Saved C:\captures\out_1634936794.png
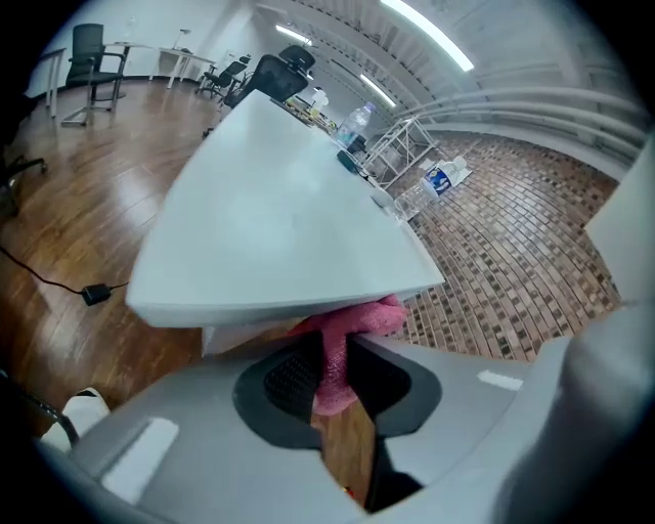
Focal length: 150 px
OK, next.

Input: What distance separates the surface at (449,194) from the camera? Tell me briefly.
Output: It's about 1.40 metres away.
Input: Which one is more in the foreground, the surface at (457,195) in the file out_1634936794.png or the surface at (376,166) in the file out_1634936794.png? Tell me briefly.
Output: The surface at (457,195) in the file out_1634936794.png is closer to the camera.
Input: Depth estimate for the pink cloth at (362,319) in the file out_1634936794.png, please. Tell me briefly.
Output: Roughly 0.10 metres.
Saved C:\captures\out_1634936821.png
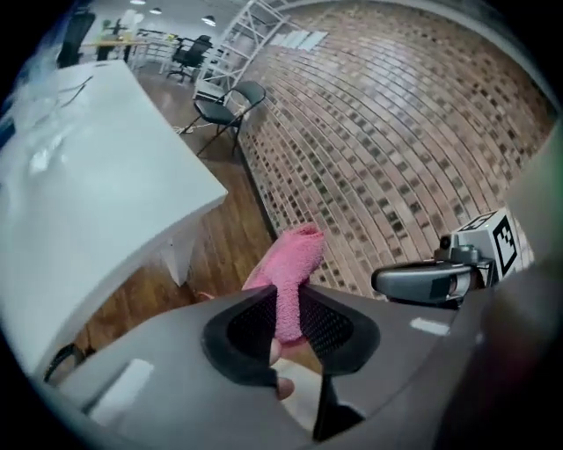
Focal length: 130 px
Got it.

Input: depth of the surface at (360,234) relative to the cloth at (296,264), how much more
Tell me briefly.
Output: The surface at (360,234) sits 0.55 metres further back.
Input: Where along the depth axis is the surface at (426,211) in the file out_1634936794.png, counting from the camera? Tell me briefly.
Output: 1.60 metres, roughly.
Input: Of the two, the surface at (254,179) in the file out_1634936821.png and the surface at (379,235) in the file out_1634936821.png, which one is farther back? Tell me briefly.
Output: Farther: the surface at (254,179) in the file out_1634936821.png
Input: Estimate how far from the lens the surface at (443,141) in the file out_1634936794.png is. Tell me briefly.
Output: The surface at (443,141) in the file out_1634936794.png sits about 1.92 metres away.
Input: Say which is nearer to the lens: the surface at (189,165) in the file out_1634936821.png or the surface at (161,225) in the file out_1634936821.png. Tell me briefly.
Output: The surface at (161,225) in the file out_1634936821.png sits closer.
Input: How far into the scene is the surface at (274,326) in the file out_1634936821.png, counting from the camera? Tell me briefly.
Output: About 0.09 metres from the camera.
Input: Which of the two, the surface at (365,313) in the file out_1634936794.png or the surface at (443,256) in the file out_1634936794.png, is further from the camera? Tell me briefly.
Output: The surface at (443,256) in the file out_1634936794.png is the more distant one.
